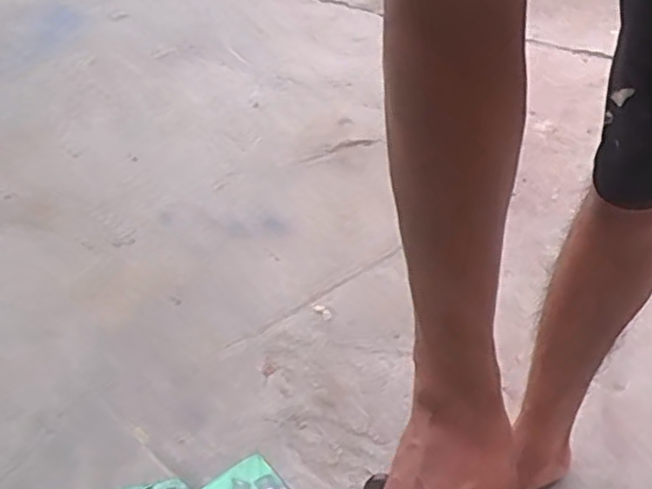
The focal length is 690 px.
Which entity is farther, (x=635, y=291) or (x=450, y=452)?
(x=635, y=291)

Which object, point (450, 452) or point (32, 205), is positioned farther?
point (32, 205)

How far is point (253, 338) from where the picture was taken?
43.63 inches

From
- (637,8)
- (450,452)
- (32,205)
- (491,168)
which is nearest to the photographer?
(491,168)

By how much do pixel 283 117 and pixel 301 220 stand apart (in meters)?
0.41

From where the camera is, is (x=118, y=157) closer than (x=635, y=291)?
No

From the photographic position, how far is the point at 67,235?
4.448 ft

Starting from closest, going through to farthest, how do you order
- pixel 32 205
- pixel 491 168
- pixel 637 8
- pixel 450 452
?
pixel 491 168
pixel 450 452
pixel 637 8
pixel 32 205

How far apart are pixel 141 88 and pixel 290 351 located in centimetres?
100.0

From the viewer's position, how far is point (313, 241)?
1.28 m

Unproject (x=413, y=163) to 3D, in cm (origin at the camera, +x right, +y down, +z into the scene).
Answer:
(4.9, -4.5, 37.5)

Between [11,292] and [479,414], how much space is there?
1.03m

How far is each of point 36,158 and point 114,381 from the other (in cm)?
73.9

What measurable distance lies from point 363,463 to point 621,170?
536 millimetres

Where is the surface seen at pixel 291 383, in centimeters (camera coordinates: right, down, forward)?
(-4.5, 20.1, 103.2)

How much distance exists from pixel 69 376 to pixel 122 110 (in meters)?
0.85

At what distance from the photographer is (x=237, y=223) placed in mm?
1348

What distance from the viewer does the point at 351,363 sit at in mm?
1045

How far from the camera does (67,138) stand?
165.8 cm

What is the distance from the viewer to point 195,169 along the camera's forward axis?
4.952 ft

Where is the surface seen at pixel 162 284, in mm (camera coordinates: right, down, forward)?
(-274, 65, 1239)

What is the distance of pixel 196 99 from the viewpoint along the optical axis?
173.9cm

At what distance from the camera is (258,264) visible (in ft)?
4.11
